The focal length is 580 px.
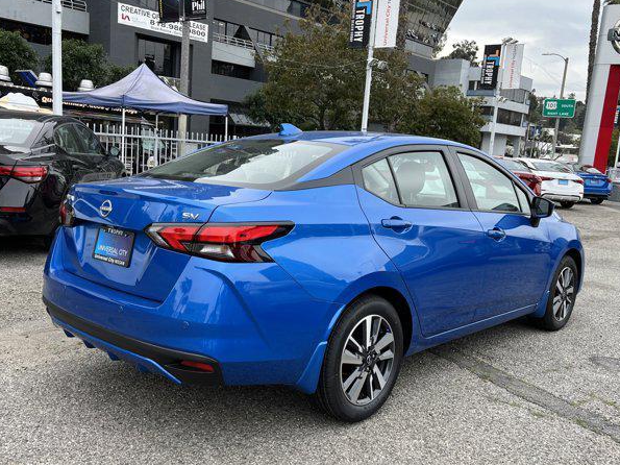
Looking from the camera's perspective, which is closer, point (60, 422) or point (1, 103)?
point (60, 422)

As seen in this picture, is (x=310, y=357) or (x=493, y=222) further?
(x=493, y=222)

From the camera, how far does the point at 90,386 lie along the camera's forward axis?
3.41m

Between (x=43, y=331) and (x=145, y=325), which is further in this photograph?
(x=43, y=331)

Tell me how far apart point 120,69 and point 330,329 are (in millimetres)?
33853

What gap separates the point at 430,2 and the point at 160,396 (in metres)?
65.4

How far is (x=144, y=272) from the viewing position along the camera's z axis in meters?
2.70

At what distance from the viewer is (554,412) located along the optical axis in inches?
137

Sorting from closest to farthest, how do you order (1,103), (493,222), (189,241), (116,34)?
(189,241), (493,222), (1,103), (116,34)

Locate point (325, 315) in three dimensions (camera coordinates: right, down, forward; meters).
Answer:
(0.08, 0.40, 2.81)

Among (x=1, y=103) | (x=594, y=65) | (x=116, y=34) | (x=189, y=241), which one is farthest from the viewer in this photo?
(x=116, y=34)

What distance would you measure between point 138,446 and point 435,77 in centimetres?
7388

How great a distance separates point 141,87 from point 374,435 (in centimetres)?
1433

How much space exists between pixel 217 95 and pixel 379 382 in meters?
41.8

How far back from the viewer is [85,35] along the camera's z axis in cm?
3750

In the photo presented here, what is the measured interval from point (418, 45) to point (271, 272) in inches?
2536

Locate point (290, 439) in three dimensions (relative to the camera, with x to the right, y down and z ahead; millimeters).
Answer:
(-101, 1060, 2946)

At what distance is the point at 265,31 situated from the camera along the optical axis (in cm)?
4624

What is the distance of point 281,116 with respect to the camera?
1534 inches

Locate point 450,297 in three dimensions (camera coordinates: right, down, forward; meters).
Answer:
(0.88, 0.41, 3.62)

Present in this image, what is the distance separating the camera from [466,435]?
3124 millimetres

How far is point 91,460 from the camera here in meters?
2.64

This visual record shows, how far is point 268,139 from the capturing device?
3946 mm
